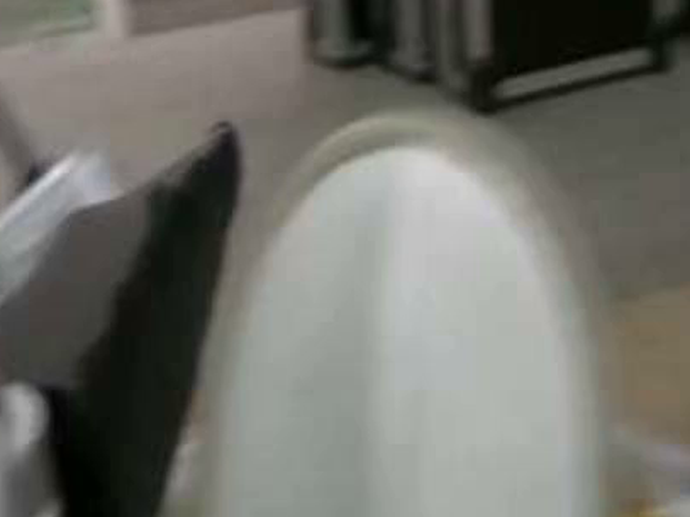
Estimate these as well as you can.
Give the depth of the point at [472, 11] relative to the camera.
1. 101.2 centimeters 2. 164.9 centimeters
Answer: 2
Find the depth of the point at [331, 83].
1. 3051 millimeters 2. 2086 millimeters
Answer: 2
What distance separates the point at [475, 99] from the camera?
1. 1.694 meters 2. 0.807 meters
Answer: 1
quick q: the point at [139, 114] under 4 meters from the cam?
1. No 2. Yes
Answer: 2
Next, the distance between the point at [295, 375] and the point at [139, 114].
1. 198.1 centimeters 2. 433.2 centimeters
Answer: 1
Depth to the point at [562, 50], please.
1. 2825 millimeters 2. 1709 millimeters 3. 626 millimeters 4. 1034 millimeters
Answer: 2
